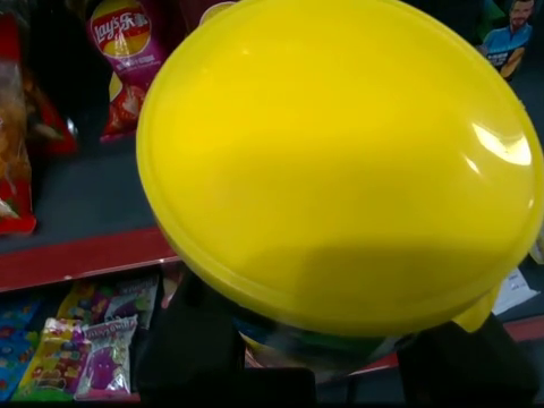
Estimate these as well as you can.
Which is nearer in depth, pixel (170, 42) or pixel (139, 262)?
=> pixel (139, 262)
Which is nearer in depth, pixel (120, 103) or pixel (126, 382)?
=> pixel (120, 103)
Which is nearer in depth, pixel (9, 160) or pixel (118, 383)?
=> pixel (9, 160)
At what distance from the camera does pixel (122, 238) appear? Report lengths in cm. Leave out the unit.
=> 35.4
